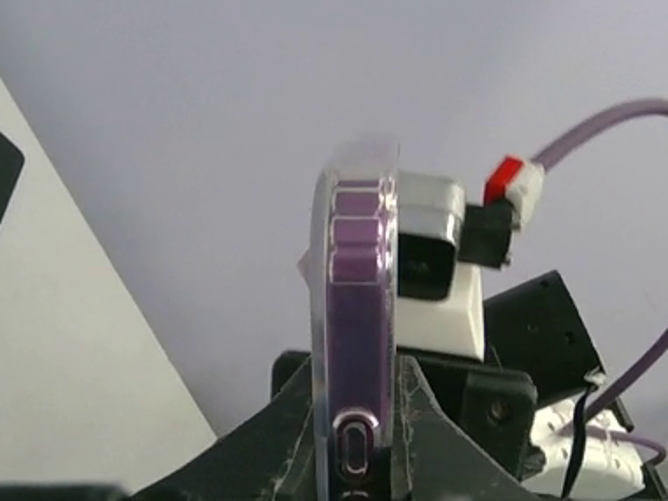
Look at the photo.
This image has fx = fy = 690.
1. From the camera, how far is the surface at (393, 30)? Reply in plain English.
The camera is 78.7 centimeters from the surface at (393, 30).
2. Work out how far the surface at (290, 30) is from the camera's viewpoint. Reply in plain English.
That's 79.5 centimeters.
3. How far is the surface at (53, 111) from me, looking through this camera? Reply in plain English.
It's about 83.4 centimeters away.
